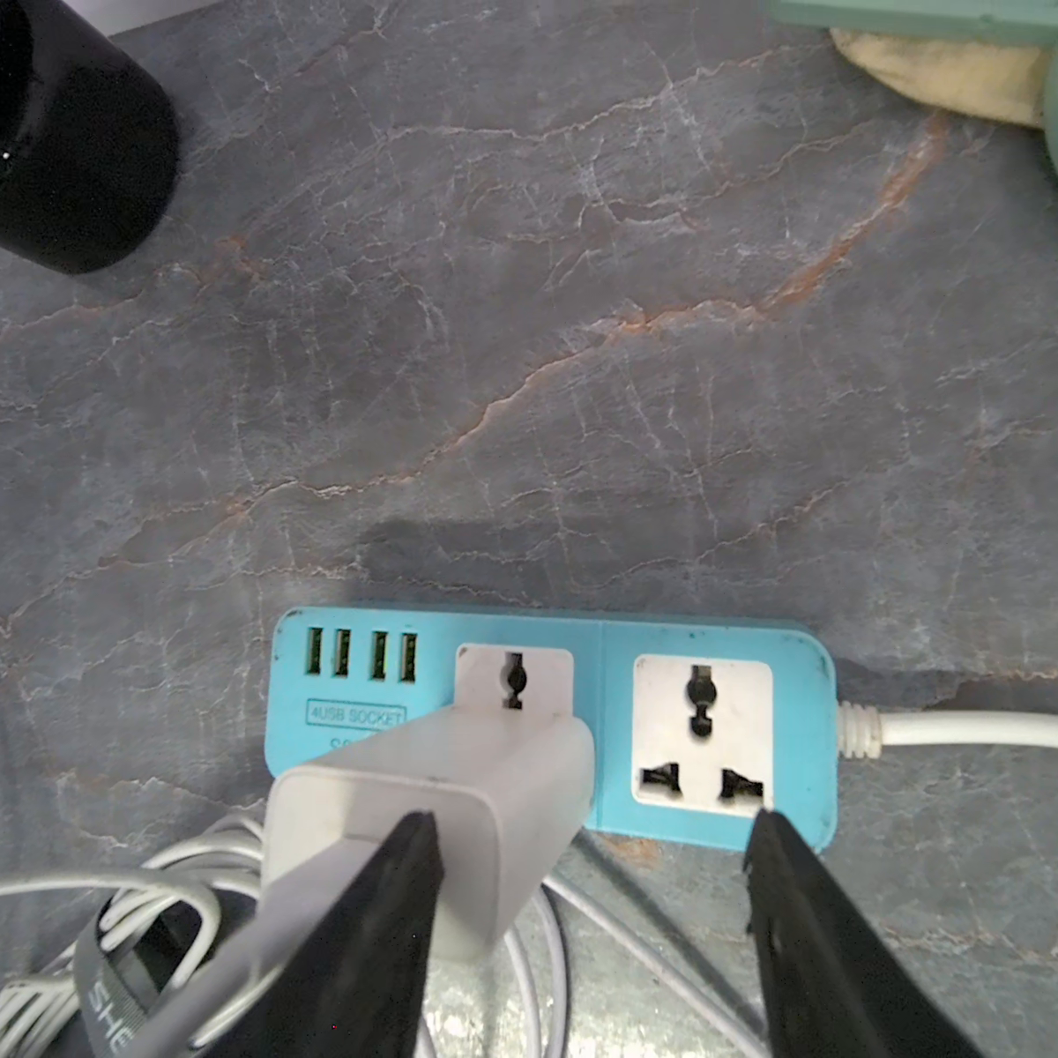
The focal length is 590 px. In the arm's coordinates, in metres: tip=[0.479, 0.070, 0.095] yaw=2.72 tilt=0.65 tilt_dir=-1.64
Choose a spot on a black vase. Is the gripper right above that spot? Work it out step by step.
Black vase: pixel (16, 126)
Spot straight below the gripper: (641, 770)
Error right in the picture ≈ -0.215 m
Error up in the picture ≈ 0.191 m
Picture right, in the arm's axes = (cos(yaw), sin(yaw)) = (cos(2.72), sin(2.72)) = (-0.912, 0.409)
Picture up, in the arm's axes = (-sin(yaw), cos(yaw)) = (-0.409, -0.912)
Move = error right × picture right + error up × picture up = -0.215 × (-0.912, 0.409) + 0.191 × (-0.409, -0.912) = (0.118, -0.262) m
Goal = tip + move = (0.479, 0.070) + (0.118, -0.262) = (0.597, -0.192) m
Length of the move = √(0.118² + (-0.262)²) = 0.287 m
Lined up (within 0.02 m)? 0.287 ≥ 0.02, so no
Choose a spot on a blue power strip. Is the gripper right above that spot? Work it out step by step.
Blue power strip: pixel (363, 663)
Spot straight below the gripper: (641, 770)
Error right in the picture ≈ -0.080 m
Error up in the picture ≈ 0.022 m
Picture right, in the arm's axes = (cos(yaw), sin(yaw)) = (cos(2.72), sin(2.72)) = (-0.912, 0.409)
Picture up, in the arm's axes = (-sin(yaw), cos(yaw)) = (-0.409, -0.912)
Move = error right × picture right + error up × picture up = -0.080 × (-0.912, 0.409) + 0.022 × (-0.409, -0.912) = (0.064, -0.053) m
Goal = tip + move = (0.479, 0.070) + (0.064, -0.053) = (0.543, 0.017) m
Length of the move = √(0.064² + (-0.053)²) = 0.083 m
Lined up (within 0.02 m)? 0.083 ≥ 0.02, so no
